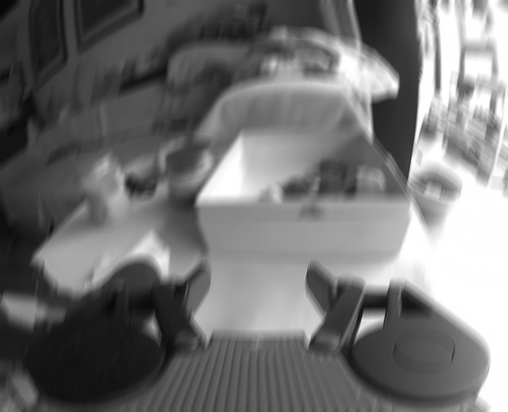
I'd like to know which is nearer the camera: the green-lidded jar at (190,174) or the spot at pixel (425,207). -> the green-lidded jar at (190,174)
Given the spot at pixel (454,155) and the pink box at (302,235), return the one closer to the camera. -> the pink box at (302,235)
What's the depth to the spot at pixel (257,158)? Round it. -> 37cm
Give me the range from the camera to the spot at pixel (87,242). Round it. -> 29cm
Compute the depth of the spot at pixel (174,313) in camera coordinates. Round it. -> 7cm
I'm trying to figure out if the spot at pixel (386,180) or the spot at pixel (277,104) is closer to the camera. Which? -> the spot at pixel (386,180)
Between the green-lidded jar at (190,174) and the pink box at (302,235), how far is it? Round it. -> 15cm
